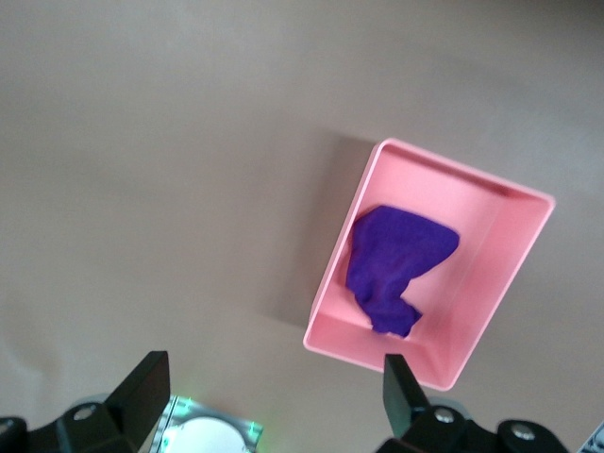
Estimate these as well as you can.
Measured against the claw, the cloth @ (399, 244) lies right.
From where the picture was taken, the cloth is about 0.562 meters away.
